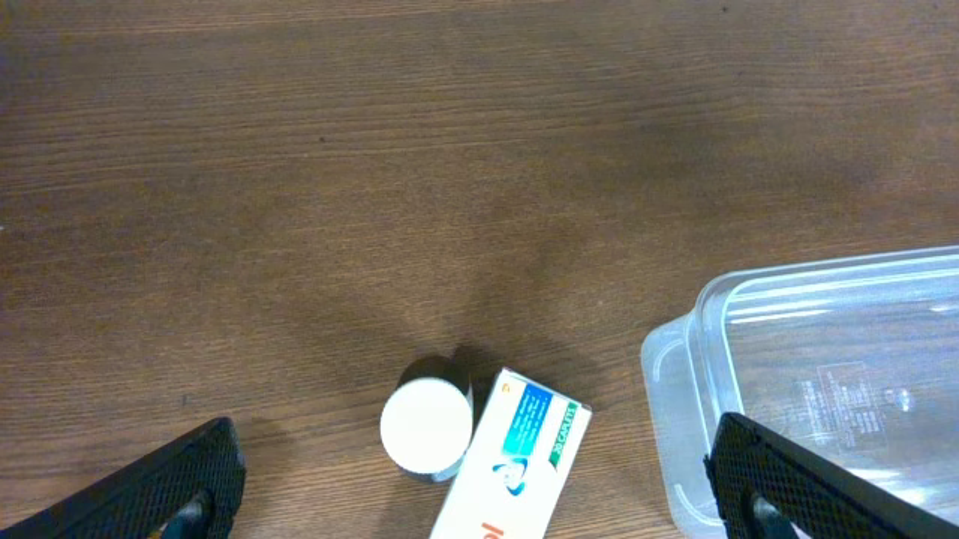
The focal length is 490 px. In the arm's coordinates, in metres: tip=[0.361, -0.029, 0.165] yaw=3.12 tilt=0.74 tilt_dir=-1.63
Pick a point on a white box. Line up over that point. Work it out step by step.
White box: at (510, 464)
Where the gripper would land: (469, 431)
Error right in the picture ~ 0.020 m
Error up in the picture ~ -0.019 m
Picture right, in the arm's axes = (cos(yaw), sin(yaw)) = (cos(3.12), sin(3.12)) = (-1.000, 0.022)
Picture up, in the arm's axes = (-sin(yaw), cos(yaw)) = (-0.022, -1.000)
Move = error right * picture right + error up * picture up = 0.020 * (-1.000, 0.022) + (-0.019) * (-0.022, -1.000) = (-0.020, 0.019) m
New position = tip + move = (0.361, -0.029) + (-0.020, 0.019) = (0.341, -0.010) m
Distance to move = sqrt((-0.020)**2 + 0.019**2) = 0.028 m
Lined up to begin with (within 0.02 m)? 0.028 >= 0.02, so no
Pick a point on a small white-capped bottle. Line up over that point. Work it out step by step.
Small white-capped bottle: at (424, 427)
Where the gripper would land: (469, 431)
Error right in the picture ~ -0.015 m
Error up in the picture ~ 0.001 m
Picture right, in the arm's axes = (cos(yaw), sin(yaw)) = (cos(3.12), sin(3.12)) = (-1.000, 0.022)
Picture up, in the arm's axes = (-sin(yaw), cos(yaw)) = (-0.022, -1.000)
Move = error right * picture right + error up * picture up = -0.015 * (-1.000, 0.022) + 0.001 * (-0.022, -1.000) = (0.015, -0.001) m
New position = tip + move = (0.361, -0.029) + (0.015, -0.001) = (0.376, -0.030) m
Distance to move = sqrt(0.015**2 + (-0.001)**2) = 0.015 m
Lined up to begin with (within 0.02 m)? 0.015 < 0.02, so yes
